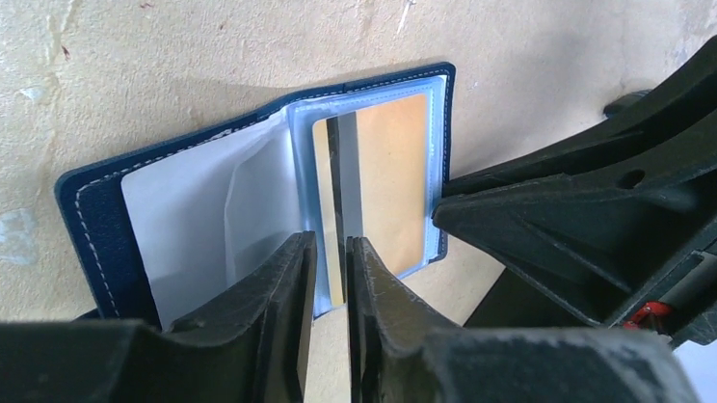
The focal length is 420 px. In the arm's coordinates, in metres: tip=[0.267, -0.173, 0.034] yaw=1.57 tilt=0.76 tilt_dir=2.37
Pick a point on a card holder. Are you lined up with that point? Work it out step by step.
Card holder: at (182, 210)
Where the gripper would land if it went straight down: (301, 218)
Offset right in the image ≈ -0.044 m
Offset up in the image ≈ 0.014 m
Image right, in the arm's axes = (cos(yaw), sin(yaw)) = (cos(1.57), sin(1.57)) = (0.001, 1.000)
Image up, in the arm's axes = (-sin(yaw), cos(yaw)) = (-1.000, 0.001)
Move = offset right · image right + offset up · image up = -0.044 · (0.001, 1.000) + 0.014 · (-1.000, 0.001) = (-0.014, -0.044) m
New position = tip + move = (0.267, -0.173) + (-0.014, -0.044) = (0.253, -0.217) m
Length of the move = √((-0.014)² + (-0.044)²) = 0.046 m
Lined up (within 0.02 m)? 0.046 ≥ 0.02, so no
